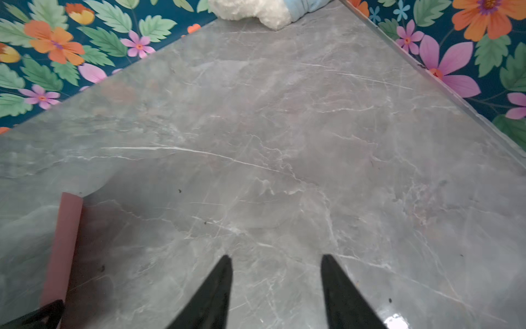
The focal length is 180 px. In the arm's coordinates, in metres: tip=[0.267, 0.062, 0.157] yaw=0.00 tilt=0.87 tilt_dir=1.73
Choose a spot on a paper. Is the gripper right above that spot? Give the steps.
Paper: pixel (63, 241)
Spot straight below the gripper: (294, 251)
Offset right in the image ≈ -0.299 m
Offset up in the image ≈ 0.007 m
Image right, in the arm's axes = (cos(yaw), sin(yaw)) = (cos(0.00), sin(0.00)) = (1.000, 0.000)
Image up, in the arm's axes = (-sin(yaw), cos(yaw)) = (0.000, 1.000)
Move = offset right × image right + offset up × image up = -0.299 × (1.000, 0.000) + 0.007 × (0.000, 1.000) = (-0.299, 0.007) m
Target = tip + move = (0.267, 0.062) + (-0.299, 0.007) = (-0.032, 0.069) m
Length of the move = √((-0.299)² + 0.007²) = 0.299 m
Lined up (within 0.02 m)? 0.299 ≥ 0.02, so no
